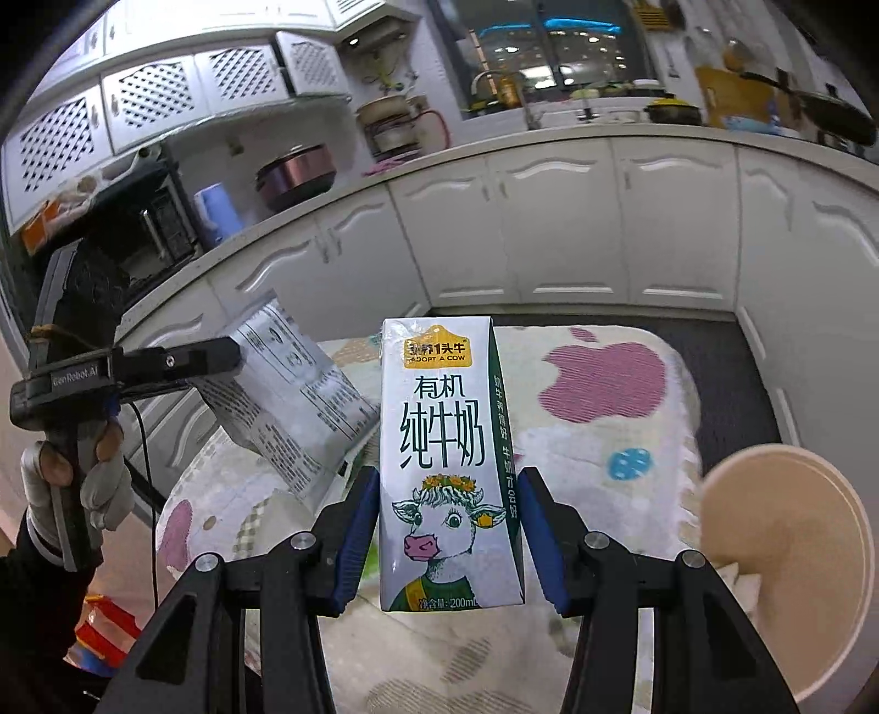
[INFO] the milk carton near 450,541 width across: 0.045 m
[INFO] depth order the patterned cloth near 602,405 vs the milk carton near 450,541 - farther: the patterned cloth
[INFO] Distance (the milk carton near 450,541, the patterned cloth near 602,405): 0.216 m
